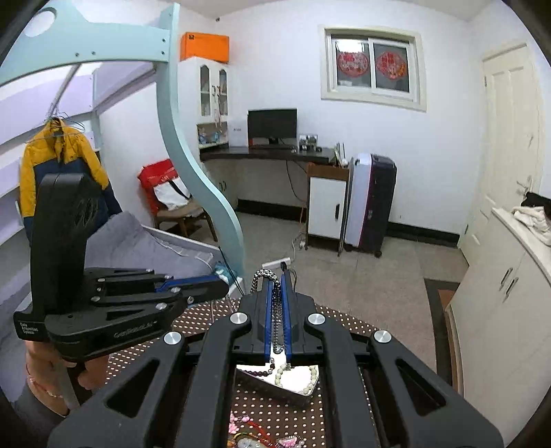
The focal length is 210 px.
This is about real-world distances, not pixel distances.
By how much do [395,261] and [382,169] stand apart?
31.50 inches

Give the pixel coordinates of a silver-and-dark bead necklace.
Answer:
(272, 276)

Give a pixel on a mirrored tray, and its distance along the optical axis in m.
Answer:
(303, 396), 0.187 m

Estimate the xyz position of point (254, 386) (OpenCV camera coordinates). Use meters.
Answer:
(-0.029, 0.220, 0.231)

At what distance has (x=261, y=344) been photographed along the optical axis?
7.1 cm

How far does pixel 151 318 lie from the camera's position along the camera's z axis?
9.4 centimetres

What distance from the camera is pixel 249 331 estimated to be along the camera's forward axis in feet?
0.26

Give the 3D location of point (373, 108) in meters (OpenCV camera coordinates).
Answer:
(0.906, -1.081, 1.600)

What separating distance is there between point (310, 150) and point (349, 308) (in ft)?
4.26

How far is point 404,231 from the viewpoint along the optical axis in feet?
6.42

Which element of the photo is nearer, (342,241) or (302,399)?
(302,399)

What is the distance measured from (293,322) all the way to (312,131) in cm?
208.6

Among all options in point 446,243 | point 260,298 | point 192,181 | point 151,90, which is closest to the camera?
point 260,298

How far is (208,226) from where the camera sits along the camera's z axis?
6.630 feet

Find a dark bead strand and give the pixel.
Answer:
[257,373]

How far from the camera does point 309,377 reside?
10.14 inches

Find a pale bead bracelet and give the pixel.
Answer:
(312, 377)

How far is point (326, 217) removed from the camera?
1.60 meters

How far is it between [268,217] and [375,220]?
47.55 inches

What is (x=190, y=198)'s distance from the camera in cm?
169.9

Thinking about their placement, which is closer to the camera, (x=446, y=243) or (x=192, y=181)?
(x=192, y=181)
